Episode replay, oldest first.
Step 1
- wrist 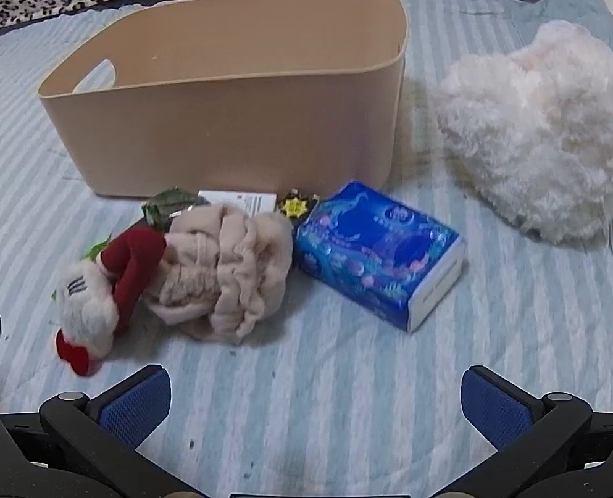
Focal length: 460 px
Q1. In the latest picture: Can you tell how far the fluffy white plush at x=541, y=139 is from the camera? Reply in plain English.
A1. It's 0.280 metres away.

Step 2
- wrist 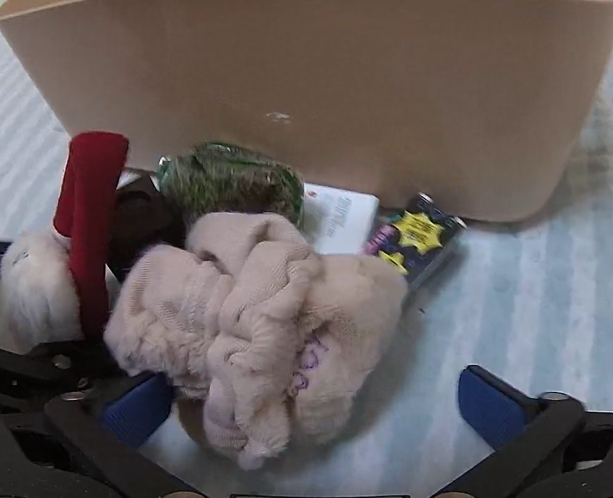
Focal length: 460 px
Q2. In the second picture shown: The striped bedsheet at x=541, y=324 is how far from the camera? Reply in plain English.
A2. About 0.168 metres.

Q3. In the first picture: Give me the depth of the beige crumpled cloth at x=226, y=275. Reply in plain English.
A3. About 0.251 metres from the camera.

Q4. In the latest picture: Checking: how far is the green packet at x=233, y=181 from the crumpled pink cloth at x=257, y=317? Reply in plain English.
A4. It comes to 0.080 metres.

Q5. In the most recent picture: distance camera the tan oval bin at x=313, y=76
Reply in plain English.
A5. Somewhere near 0.147 metres.

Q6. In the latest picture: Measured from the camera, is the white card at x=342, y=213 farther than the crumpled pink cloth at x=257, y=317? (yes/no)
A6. yes

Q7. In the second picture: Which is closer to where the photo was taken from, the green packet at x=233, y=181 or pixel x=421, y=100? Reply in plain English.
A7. Pixel x=421, y=100 sits closer.

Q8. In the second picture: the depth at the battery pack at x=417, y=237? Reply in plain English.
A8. Somewhere near 0.169 metres.

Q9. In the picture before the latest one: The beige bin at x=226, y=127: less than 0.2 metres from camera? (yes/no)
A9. no

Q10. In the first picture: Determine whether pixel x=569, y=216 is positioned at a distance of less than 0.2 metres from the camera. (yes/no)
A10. no

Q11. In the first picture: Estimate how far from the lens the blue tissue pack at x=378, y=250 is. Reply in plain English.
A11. I'd estimate 0.282 metres.

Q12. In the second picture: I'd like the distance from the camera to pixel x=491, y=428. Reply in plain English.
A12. The depth is 0.107 metres.

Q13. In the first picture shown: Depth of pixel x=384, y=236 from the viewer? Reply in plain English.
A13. Pixel x=384, y=236 sits about 0.289 metres away.

